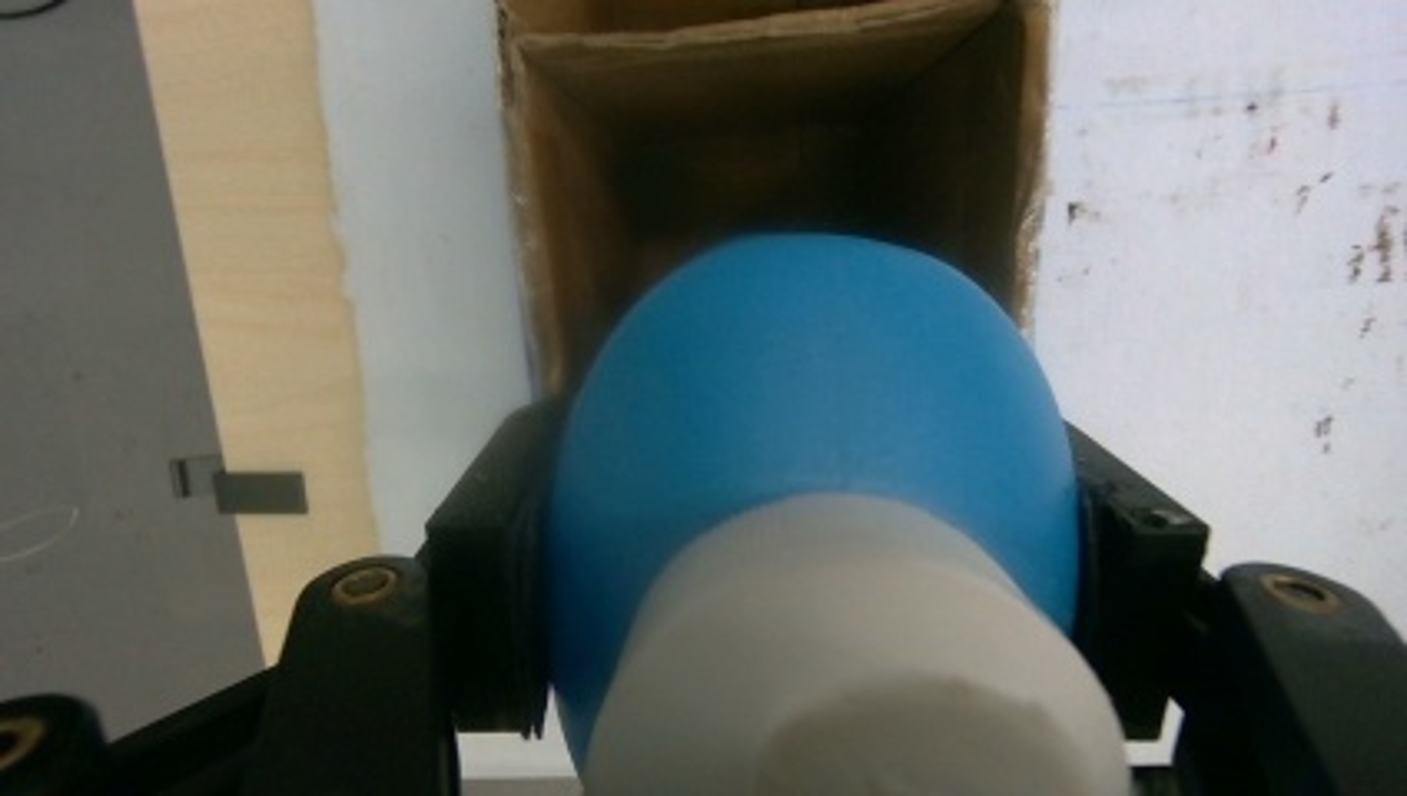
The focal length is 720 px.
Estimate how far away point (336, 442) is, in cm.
34.0
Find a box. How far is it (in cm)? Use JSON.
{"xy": [841, 140], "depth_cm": 28.8}
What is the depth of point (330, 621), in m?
0.063
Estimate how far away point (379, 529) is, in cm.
34.3
